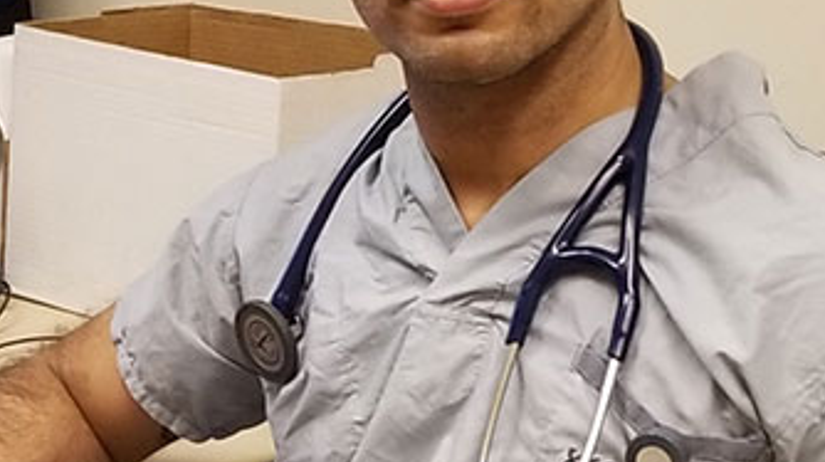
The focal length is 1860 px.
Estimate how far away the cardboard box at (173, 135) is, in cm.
168.8
